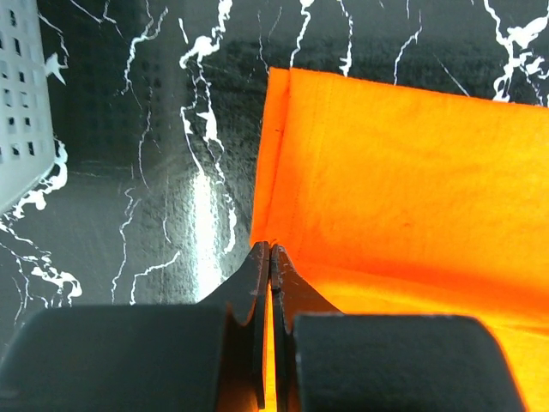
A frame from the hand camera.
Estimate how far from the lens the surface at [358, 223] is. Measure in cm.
Along the camera's viewing axis, the surface at [358, 223] is 17.9 cm out.
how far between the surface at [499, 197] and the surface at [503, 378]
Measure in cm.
The estimated distance from the surface at [503, 378] to the surface at [499, 197] is 17.3 cm.
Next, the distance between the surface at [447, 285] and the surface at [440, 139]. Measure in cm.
A straight line from the surface at [447, 285] to the surface at [440, 139] would be 8.0 cm long.
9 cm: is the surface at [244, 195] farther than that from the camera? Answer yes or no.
yes
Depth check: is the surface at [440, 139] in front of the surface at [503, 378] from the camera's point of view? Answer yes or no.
no
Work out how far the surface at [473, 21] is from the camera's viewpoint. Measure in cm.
The surface at [473, 21] lies at roughly 16.5 cm from the camera.
